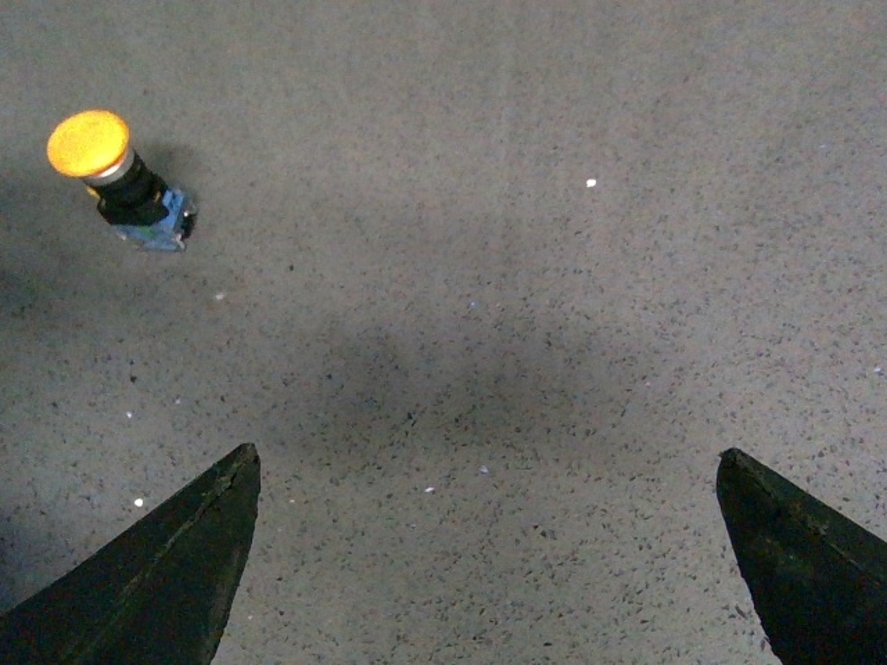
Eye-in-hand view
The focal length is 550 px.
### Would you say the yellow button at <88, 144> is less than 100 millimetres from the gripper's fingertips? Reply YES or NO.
NO

